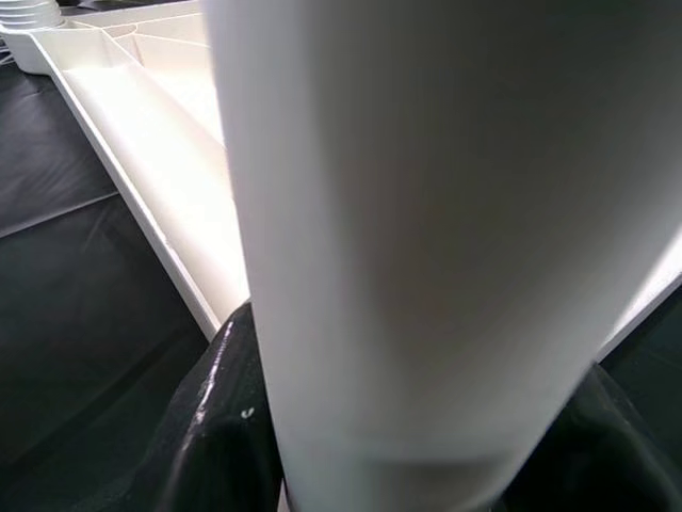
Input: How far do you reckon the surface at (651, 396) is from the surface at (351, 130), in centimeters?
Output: About 15 cm
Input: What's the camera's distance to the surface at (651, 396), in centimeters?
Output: About 14 cm
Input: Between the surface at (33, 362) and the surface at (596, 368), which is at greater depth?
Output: The surface at (33, 362)
